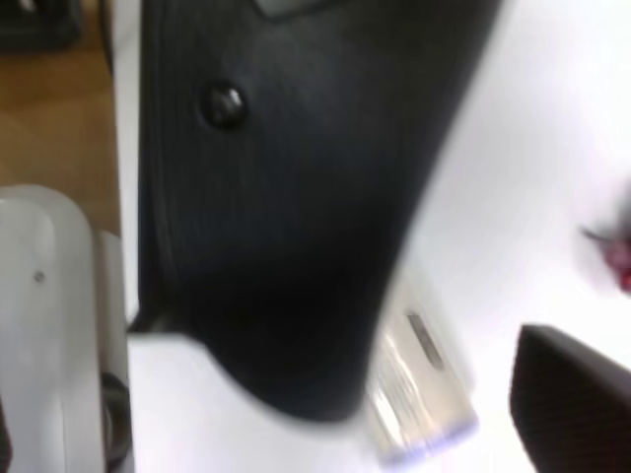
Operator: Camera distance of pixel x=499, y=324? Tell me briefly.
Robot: Depth: 38.7cm.
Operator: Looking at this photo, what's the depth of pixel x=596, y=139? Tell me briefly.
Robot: Maybe 41.0cm.
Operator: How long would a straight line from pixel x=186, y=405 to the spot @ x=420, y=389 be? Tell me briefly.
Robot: roughly 14.6cm
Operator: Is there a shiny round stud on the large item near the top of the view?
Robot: Yes, there is a shiny round stud on it.
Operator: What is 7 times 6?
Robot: 42
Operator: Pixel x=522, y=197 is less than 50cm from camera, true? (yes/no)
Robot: Yes.
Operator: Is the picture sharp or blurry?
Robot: Mostly blurry
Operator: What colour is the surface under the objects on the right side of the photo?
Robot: White
